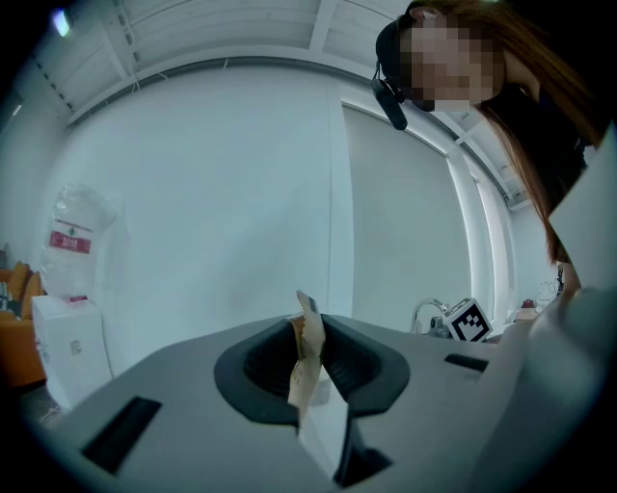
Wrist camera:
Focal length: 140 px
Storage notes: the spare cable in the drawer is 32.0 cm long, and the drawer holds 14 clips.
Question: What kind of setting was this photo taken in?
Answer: It was taken indoors, in a room with white walls and a white beamed ceiling.

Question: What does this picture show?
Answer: A fisheye view from a gripper holding a thin, pale, paper-like item between its dark jaws, in a white room with a long-haired person leaning in at the upper right.

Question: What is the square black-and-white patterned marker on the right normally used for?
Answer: It is normally used to help a camera identify or track position.

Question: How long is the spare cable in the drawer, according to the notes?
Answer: 32.0 cm

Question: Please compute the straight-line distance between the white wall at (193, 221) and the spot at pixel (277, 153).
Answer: It's about 43.8 cm.

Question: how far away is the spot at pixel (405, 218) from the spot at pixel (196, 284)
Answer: About 120.8 cm, straight-line.

